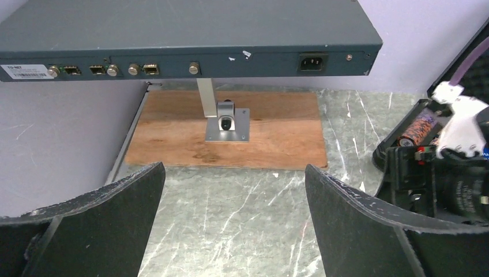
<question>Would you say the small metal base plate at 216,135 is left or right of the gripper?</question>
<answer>Left, no doubt.</answer>
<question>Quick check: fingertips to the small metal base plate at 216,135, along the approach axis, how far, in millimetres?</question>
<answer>287 millimetres forward.</answer>
